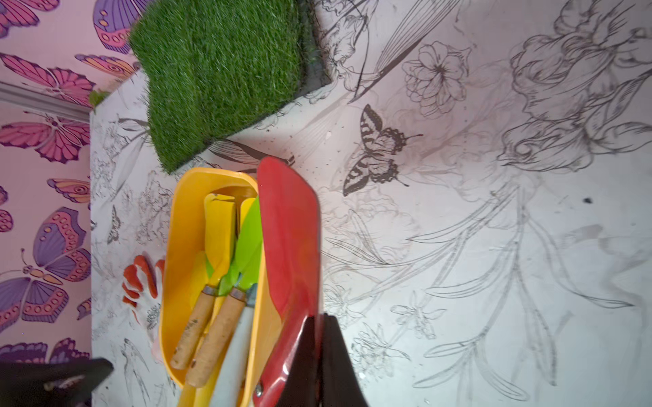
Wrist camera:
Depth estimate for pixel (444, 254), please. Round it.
Maybe 8 inches.

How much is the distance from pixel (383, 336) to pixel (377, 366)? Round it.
My estimate is 1 inch.

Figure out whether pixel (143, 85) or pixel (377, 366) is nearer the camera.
Pixel (377, 366) is closer.

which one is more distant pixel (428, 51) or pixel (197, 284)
My answer is pixel (197, 284).

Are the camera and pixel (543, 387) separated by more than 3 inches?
Yes.

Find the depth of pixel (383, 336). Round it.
9 inches.

